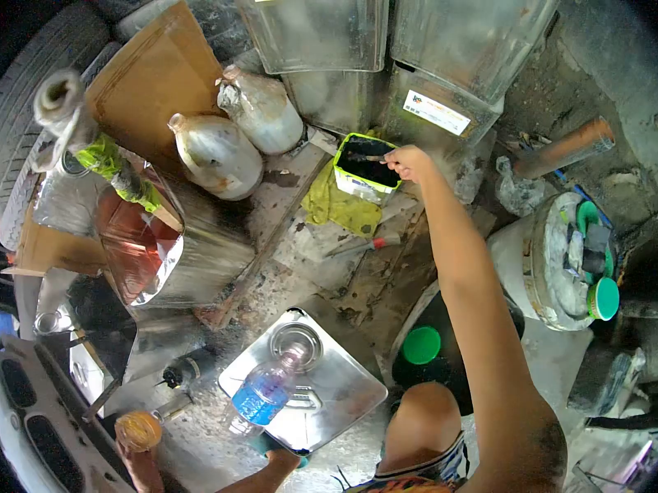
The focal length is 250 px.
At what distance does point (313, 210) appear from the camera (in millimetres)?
700

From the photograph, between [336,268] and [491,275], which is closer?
[491,275]

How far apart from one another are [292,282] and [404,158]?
0.449 metres

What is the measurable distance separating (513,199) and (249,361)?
905mm

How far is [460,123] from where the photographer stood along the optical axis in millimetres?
434

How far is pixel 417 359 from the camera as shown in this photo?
1.726 ft

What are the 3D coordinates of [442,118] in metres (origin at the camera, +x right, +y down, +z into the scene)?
(0.240, -0.273, 0.447)

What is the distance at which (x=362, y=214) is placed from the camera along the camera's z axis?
2.294 ft

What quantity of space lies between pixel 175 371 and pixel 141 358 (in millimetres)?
104

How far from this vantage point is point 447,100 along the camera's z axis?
1.287ft

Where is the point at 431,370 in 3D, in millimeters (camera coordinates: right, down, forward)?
(249, 302, 526)

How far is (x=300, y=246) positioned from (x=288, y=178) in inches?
7.73

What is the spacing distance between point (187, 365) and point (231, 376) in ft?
0.827

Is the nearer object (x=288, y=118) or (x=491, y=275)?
(x=491, y=275)

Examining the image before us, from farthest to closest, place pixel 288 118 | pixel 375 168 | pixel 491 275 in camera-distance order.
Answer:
pixel 375 168, pixel 288 118, pixel 491 275

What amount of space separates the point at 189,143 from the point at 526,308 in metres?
0.843

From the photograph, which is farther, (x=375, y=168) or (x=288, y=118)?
(x=375, y=168)

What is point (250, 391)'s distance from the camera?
0.316 m

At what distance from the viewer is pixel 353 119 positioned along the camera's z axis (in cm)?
61.3

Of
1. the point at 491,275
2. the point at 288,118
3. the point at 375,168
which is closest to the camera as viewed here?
the point at 491,275

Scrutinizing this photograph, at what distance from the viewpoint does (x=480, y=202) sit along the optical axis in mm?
676

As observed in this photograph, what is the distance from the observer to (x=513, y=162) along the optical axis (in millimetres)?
689

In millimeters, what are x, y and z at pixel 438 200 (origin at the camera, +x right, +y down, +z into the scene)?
(165, -71, 352)
